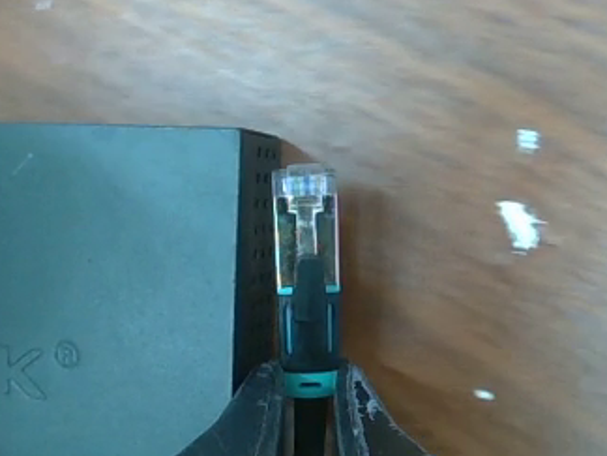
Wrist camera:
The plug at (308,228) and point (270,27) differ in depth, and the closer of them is the plug at (308,228).
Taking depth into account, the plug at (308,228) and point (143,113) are 5.4 centimetres apart.
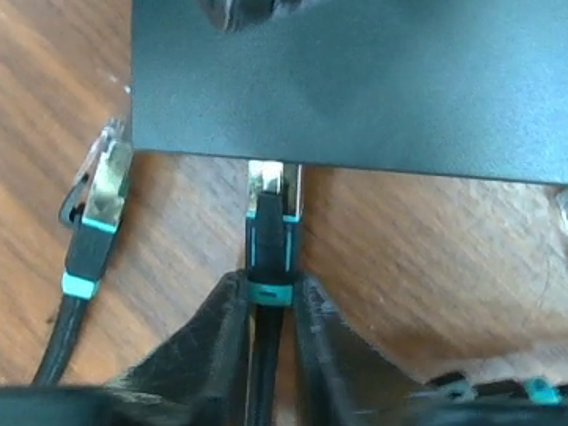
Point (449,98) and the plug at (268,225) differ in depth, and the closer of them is point (449,98).
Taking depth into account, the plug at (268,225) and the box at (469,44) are 5.6 centimetres apart.
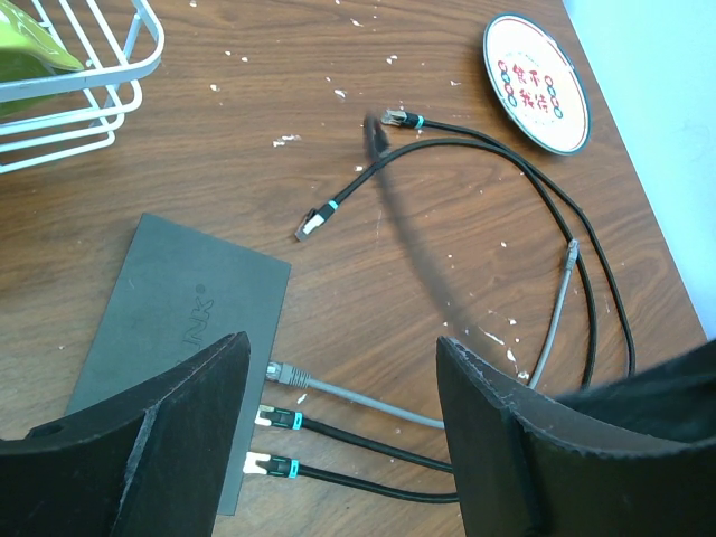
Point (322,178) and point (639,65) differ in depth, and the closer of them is point (322,178).
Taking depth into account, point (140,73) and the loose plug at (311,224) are 16.6 centimetres apart.
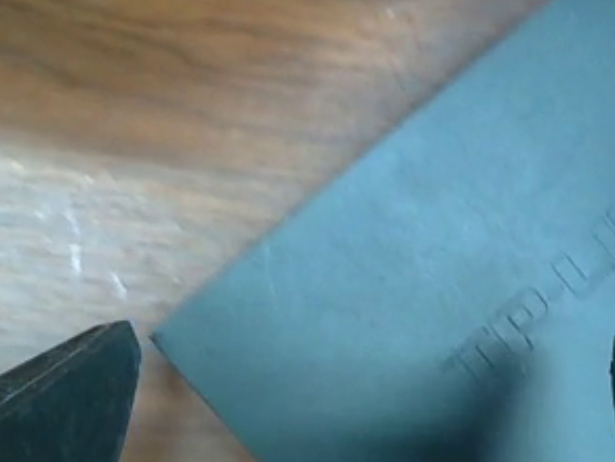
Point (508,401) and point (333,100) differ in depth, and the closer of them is point (508,401).
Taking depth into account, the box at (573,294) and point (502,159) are 3.3 centimetres apart.
